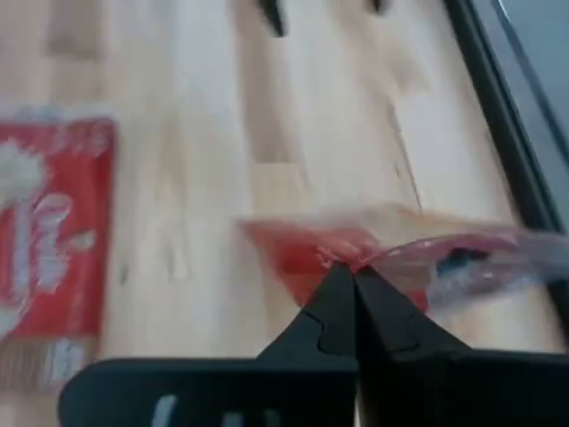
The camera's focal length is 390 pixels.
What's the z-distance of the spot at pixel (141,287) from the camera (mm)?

229 mm

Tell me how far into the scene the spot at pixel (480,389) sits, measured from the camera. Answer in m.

0.036 m

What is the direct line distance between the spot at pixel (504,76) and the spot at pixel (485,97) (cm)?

2.7 cm

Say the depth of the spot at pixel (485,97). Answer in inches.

13.8 in

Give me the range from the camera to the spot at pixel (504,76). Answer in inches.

13.7 in

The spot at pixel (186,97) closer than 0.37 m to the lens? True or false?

true

